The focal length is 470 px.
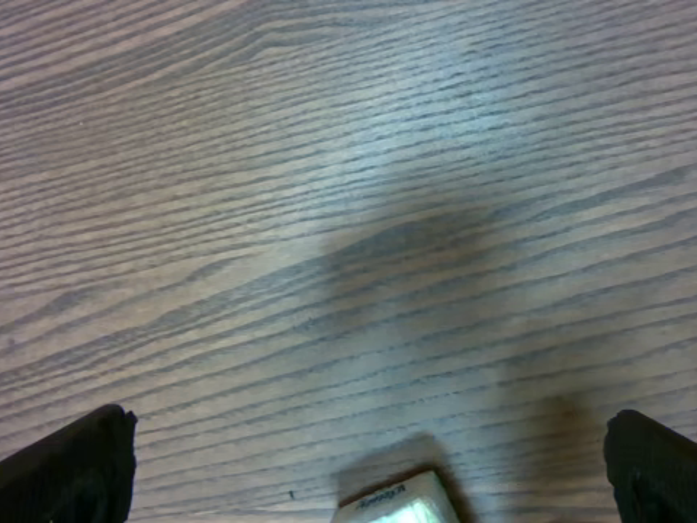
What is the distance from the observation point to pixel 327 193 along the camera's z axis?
0.20 m

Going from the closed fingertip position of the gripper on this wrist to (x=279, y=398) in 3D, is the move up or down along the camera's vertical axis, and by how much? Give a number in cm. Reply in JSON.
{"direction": "down", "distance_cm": 2.7}

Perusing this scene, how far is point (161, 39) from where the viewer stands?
0.659ft

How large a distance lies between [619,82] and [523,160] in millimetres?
45

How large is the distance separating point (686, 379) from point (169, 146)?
0.24 metres

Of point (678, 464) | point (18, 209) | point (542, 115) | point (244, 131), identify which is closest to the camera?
point (678, 464)

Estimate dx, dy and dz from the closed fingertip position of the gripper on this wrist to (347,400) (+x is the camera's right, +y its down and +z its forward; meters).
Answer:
(-0.007, 0.027, 0.115)

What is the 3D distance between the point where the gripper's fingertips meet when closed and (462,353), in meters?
0.11

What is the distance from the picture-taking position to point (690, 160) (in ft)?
0.55

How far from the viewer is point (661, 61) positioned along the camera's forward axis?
0.16m

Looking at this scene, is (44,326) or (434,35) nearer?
(434,35)

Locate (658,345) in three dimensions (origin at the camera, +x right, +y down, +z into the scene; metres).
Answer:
(0.124, 0.034, 0.179)

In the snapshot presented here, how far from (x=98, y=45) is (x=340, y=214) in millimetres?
127

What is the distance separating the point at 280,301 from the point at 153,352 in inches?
2.67

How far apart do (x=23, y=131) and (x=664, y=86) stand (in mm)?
268

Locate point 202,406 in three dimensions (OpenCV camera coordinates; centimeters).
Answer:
(-6.7, 6.7, 22.4)

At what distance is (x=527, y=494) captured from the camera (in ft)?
0.66

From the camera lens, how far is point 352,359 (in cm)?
20.6

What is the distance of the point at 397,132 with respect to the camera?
7.38 inches

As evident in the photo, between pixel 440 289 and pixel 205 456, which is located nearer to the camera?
pixel 440 289

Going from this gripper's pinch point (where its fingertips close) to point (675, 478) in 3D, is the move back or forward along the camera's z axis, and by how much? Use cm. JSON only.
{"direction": "back", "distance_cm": 2.5}

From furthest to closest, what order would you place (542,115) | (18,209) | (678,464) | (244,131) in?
(18,209) > (244,131) > (542,115) > (678,464)

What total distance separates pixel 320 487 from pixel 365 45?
0.634ft

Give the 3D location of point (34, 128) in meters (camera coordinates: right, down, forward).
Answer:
(-0.140, -0.059, 0.219)

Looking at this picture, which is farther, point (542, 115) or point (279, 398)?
point (279, 398)

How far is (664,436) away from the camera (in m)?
0.07

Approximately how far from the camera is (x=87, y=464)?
0.08 metres
